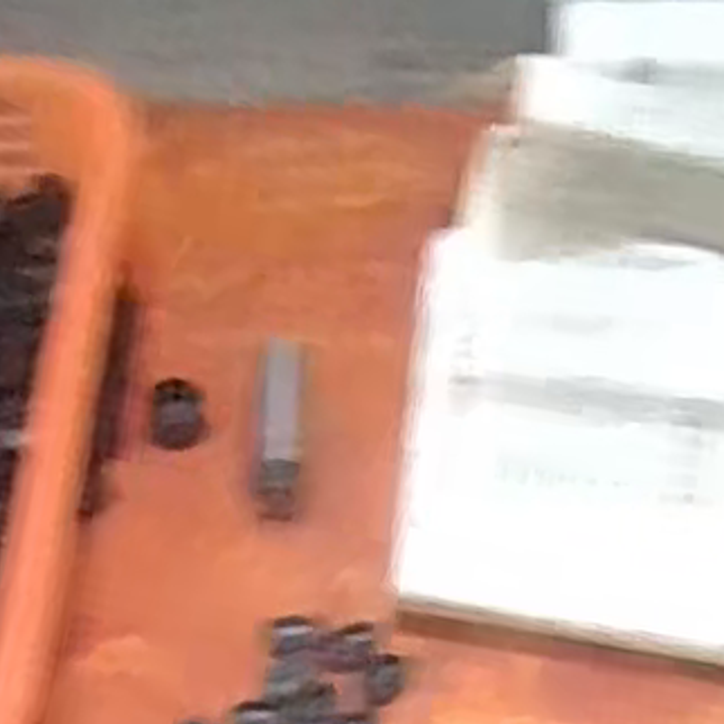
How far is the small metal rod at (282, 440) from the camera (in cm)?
59.6
